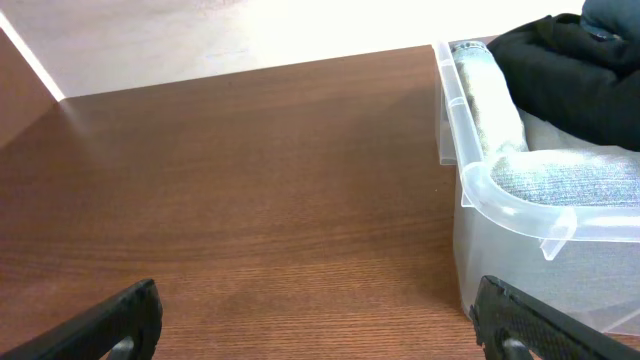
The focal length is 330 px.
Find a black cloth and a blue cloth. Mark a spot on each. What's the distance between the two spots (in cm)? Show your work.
Black cloth: at (572, 73), depth: about 21.4 cm
Blue cloth: at (610, 20), depth: about 23.3 cm
Gap across the image: about 6.1 cm
Depth gap = 23.3 - 21.4 = 1.9 cm
Distance = sqrt(gap across the image^2 + depth gap^2) = sqrt(6.1^2 + 1.9^2) = 6.4 cm
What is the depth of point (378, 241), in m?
0.283
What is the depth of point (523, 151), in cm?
19.5
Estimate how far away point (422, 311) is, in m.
0.234
